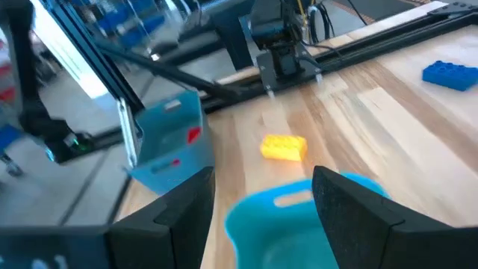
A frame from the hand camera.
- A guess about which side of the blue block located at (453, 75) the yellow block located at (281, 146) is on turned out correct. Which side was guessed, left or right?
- Left
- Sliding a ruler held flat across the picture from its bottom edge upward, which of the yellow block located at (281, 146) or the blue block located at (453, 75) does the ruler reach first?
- The yellow block
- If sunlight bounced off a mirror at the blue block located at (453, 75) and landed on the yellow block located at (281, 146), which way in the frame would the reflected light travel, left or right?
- Left
